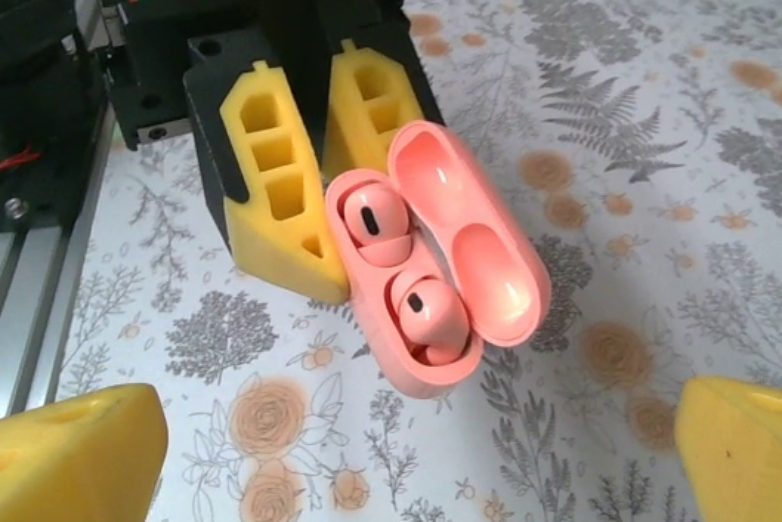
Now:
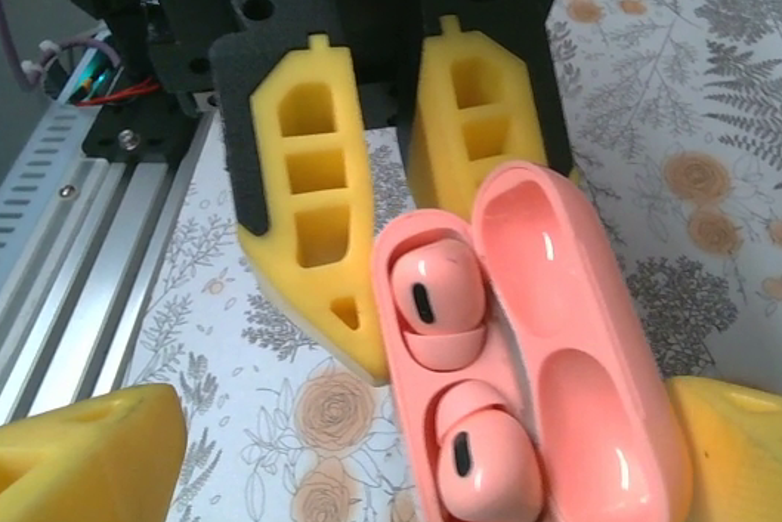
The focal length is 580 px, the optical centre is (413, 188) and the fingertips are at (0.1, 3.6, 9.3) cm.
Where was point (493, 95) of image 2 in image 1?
[384, 89]
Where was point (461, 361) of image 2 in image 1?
[401, 258]
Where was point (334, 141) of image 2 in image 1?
[283, 131]
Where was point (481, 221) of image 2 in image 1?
[395, 167]
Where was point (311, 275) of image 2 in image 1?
[284, 225]
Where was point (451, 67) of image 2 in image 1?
[353, 73]
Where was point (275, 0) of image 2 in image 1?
[221, 41]
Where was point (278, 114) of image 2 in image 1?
[240, 118]
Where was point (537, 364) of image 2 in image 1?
[450, 242]
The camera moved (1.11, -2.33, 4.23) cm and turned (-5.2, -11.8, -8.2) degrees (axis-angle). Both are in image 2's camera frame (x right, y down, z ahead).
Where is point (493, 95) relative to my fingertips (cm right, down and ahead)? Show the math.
In image 1: (384, 89)
Lens distortion: small
Without the rotation = (384, 89) rotated by (5.2, 11.8, 8.2) degrees = (523, 38)
Shift in y = 38 - 95 = -57 px
Pixels from centre = 38 - 188 = -150 px
Depth = (focal length * move down - pixels from centre * move ahead) / shift = (580 * (-2.33) - (-150) * 4.23) / (-57) = (-1351.4 - (-634.5)) / (-57) = -716.9 / (-57) = 12.6 cm
Right of the camera = (x - centre x) * depth / focal length = (493 - 413) * 12.6 / 580 = 1.7 cm
Down from the camera = (y - centre y) * depth / focal length = (95 - 188) * 12.6 / 580 = -2.0 cm
Offset = (right, down, depth) - fingertips = (1.7, -2.0, 12.6) - (0.1, 3.6, 9.3) = (1.6, -5.6, 3.3) cm
Would closing now pinch that exact spot? no
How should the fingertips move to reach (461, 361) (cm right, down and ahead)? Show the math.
In image 1: (401, 258)
Lens distortion: small
Without the rotation = (401, 258) rotated by (5.2, 11.8, 8.2) degrees = (515, 212)
Shift in y = 212 - 361 = -149 px
Pixels from centre = 212 - 188 = 24 px
Depth = (focal length * move down - pixels from centre * move ahead) / shift = (580 * (-2.33) - 24 * 4.23) / (-149) = (-1351.4 - 101.52) / (-149) = -1452.92 / (-149) = 9.8 cm
Right of the camera = (x - centre x) * depth / focal length = (461 - 413) * 9.8 / 580 = 0.8 cm
Down from the camera = (y - centre y) * depth / focal length = (361 - 188) * 9.8 / 580 = 2.9 cm
Offset = (right, down, depth) - fingertips = (0.8, 2.9, 9.8) - (0.1, 3.6, 9.3) = (0.7, -0.7, 0.5) cm
Would closing now pinch that exact spot? maybe
